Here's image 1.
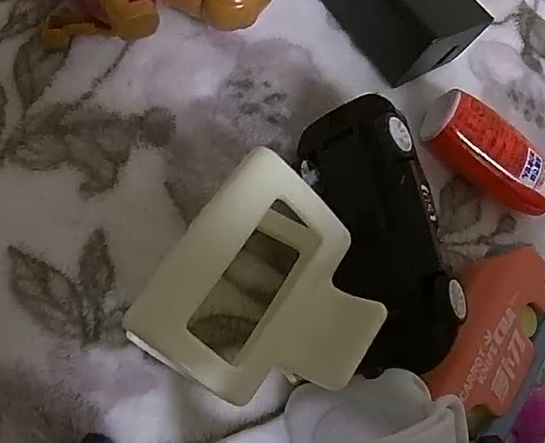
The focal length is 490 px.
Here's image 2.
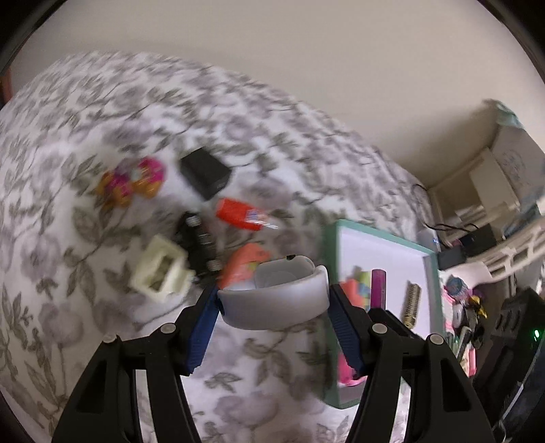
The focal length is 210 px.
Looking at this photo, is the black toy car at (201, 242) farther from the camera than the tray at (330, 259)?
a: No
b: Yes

a

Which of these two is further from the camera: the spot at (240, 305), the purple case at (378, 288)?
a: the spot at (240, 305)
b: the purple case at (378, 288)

b

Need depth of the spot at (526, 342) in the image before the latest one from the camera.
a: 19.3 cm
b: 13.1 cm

b

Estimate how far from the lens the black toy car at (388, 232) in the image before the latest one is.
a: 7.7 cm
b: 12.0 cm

b

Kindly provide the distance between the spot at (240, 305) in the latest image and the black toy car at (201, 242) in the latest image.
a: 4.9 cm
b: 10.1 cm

b

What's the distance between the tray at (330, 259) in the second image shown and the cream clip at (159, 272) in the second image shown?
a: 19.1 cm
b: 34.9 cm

a

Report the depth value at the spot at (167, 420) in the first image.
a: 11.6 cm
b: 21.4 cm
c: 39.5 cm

a

